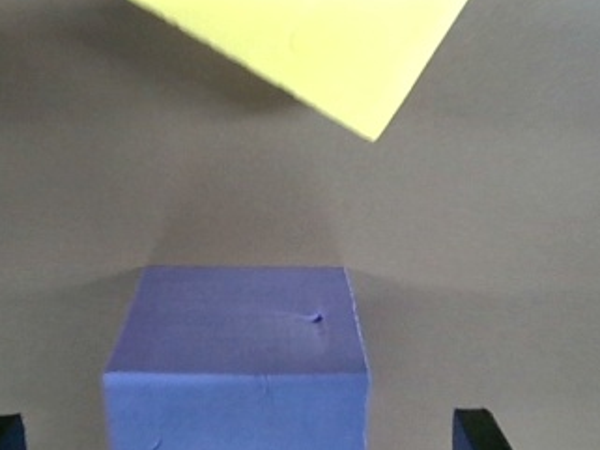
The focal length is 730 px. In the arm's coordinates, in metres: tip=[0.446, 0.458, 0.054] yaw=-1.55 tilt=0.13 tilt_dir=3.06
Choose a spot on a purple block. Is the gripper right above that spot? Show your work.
Purple block: at (240, 411)
Spot straight below the gripper: (241, 424)
Offset right in the picture ≈ 0.000 m
Offset up in the picture ≈ 0.005 m
Picture right, in the arm's axes = (cos(yaw), sin(yaw)) = (cos(-1.55), sin(-1.55)) = (0.021, -1.000)
Picture up, in the arm's axes = (-sin(yaw), cos(yaw)) = (1.000, 0.021)
Move = offset right × picture right + offset up × picture up = 0.000 × (0.021, -1.000) + 0.005 × (1.000, 0.021) = (0.005, 0.000) m
New position = tip + move = (0.446, 0.458) + (0.005, 0.000) = (0.451, 0.458) m
Distance to move = √(0.005² + 0.000²) = 0.005 m
Lined up (within 0.02 m)? 0.005 < 0.02, so yes
